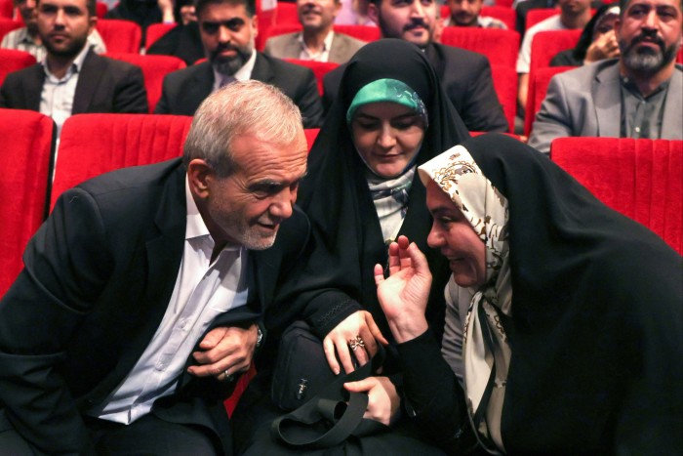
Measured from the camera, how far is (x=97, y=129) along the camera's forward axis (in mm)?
2391

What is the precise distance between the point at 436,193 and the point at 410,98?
1.40ft

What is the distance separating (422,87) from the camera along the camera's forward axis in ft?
6.91

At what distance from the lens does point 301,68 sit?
3.34 metres

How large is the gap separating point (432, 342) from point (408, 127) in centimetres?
57

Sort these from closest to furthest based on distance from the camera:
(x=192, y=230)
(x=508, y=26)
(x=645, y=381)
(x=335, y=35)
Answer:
1. (x=645, y=381)
2. (x=192, y=230)
3. (x=335, y=35)
4. (x=508, y=26)

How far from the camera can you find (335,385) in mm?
1814

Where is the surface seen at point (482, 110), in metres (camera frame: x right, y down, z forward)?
(0.50, -0.41, 3.09)

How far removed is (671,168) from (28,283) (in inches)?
61.5

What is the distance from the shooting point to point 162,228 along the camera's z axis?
171 centimetres

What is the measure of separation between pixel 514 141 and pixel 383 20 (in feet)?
6.56

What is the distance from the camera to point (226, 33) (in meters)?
3.52

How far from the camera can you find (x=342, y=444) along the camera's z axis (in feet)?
5.72

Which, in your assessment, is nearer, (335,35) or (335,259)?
(335,259)

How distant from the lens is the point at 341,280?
2002 mm

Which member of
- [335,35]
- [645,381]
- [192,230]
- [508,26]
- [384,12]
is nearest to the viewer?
[645,381]

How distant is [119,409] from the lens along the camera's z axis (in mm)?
1830

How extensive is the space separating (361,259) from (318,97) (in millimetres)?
1381

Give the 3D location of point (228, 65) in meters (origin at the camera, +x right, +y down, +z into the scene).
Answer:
(-0.45, -0.64, 3.48)

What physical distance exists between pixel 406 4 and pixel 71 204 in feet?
7.04

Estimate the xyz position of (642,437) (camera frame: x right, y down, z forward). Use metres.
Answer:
(0.52, 0.36, 1.50)

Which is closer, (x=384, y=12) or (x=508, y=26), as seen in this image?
(x=384, y=12)

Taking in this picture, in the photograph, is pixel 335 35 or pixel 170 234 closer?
pixel 170 234
